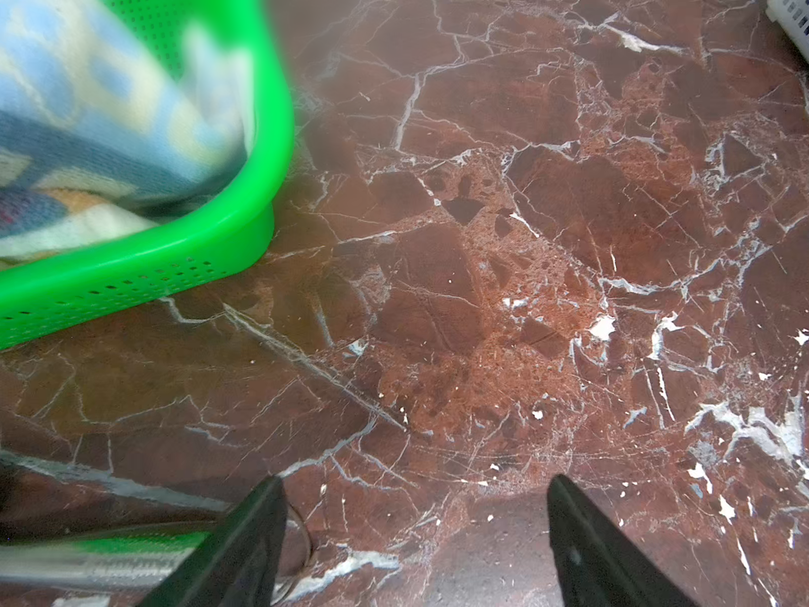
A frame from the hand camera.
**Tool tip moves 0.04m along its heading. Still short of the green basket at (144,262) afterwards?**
Yes.

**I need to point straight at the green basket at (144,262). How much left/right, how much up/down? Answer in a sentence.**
For the TCP to aim directly at the green basket at (144,262), the required in-plane correction is 0.10m to the left and 0.04m up.

